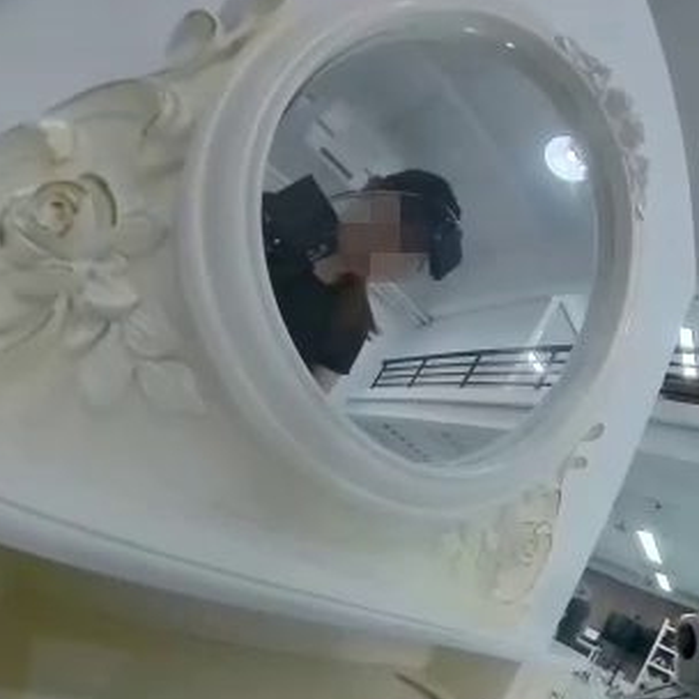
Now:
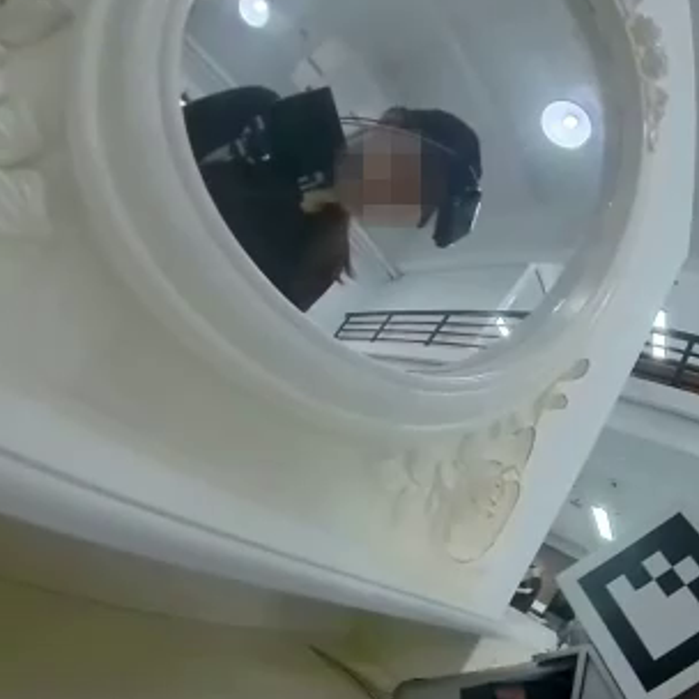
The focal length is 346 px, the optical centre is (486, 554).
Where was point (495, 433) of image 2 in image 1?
[527, 499]
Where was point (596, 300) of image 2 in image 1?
[604, 372]
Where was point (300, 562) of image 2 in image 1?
[408, 619]
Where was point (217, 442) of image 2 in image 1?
[341, 543]
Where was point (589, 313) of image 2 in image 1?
[598, 386]
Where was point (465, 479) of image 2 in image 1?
[504, 539]
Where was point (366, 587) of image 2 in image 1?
[444, 631]
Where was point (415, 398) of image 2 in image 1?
[463, 489]
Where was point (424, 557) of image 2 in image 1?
[475, 602]
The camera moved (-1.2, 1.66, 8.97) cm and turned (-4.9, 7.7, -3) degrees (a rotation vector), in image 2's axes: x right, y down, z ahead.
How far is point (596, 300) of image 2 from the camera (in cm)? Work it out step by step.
Match in image 1: (604, 372)
Lens distortion: too large to triangulate
Depth by eye ~ 35.6 cm
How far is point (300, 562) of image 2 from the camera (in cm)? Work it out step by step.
Match in image 1: (408, 619)
Lens distortion: too large to triangulate
Depth by eye ~ 11.2 cm
